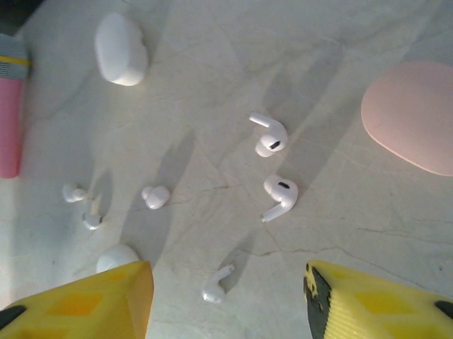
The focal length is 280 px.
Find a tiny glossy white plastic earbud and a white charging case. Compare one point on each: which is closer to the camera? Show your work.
Tiny glossy white plastic earbud: pixel (213, 293), depth ≈ 20.1 cm
White charging case: pixel (122, 54), depth ≈ 22.2 cm
Depths: 20.1 < 22.2
Answer: tiny glossy white plastic earbud
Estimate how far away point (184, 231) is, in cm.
22.4
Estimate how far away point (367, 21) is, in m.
0.151
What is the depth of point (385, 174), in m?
0.148
